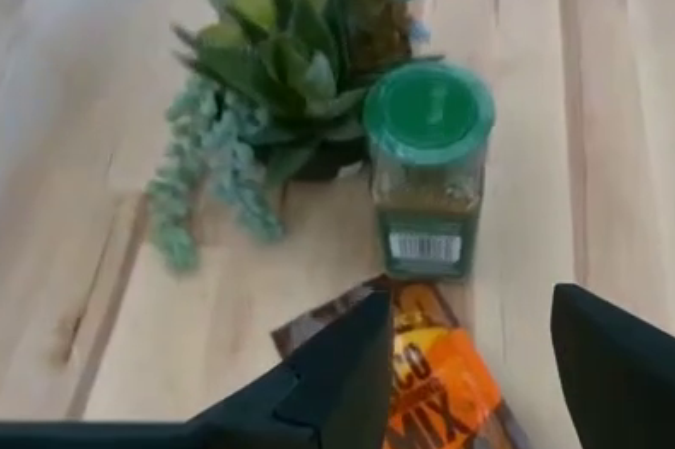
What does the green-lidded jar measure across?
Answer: 38 mm.
